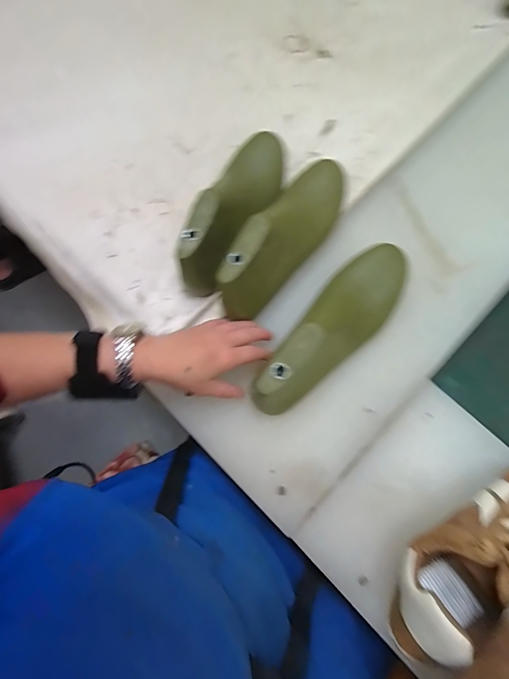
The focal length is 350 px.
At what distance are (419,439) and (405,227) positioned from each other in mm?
289

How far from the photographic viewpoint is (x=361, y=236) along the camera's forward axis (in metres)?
0.483

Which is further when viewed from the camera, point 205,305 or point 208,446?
point 205,305

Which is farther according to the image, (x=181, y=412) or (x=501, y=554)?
(x=181, y=412)

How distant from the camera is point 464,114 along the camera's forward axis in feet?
1.792

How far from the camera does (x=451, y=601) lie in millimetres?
353

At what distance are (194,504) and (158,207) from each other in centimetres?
40.7

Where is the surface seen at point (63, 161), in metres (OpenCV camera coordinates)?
(-0.319, -0.297, 0.587)

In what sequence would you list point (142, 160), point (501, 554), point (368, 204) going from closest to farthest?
point (501, 554) → point (368, 204) → point (142, 160)

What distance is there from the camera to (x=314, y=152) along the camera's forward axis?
546mm

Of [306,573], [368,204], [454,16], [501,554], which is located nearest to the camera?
[501,554]

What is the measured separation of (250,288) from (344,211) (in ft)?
0.651

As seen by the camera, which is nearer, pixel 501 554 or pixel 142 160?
pixel 501 554

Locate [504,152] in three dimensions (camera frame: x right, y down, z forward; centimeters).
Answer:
(38.1, -28.5, 53.5)

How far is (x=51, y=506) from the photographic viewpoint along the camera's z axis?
0.576 feet

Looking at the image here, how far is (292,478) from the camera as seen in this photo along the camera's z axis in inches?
15.65

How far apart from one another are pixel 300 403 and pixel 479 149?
0.479 meters

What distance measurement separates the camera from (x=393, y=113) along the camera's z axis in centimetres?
55.3

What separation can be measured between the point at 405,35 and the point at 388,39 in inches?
1.34

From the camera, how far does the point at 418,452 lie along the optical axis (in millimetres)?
399

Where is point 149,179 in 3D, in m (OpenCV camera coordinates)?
(-0.163, -0.247, 0.544)

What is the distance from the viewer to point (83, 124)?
1.952ft

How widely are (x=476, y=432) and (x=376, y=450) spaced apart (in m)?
0.115
